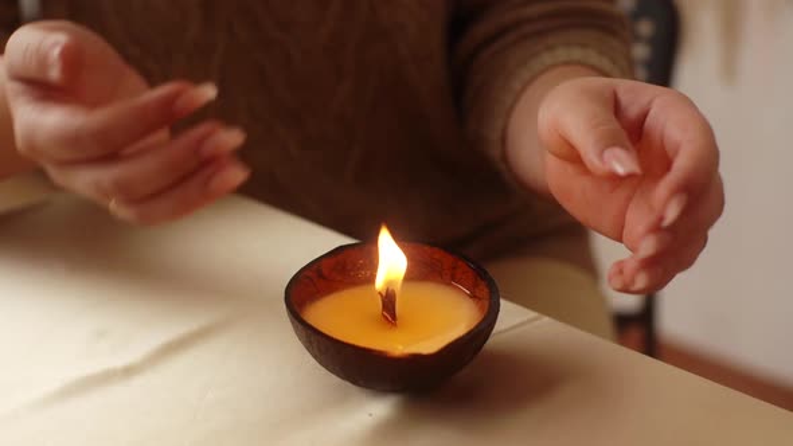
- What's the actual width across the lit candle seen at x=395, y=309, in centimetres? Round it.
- 10 cm
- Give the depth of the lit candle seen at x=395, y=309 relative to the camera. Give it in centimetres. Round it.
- 72 cm
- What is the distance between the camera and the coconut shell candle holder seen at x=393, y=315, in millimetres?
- 722 mm
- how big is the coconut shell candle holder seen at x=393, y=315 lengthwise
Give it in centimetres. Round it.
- 11 cm
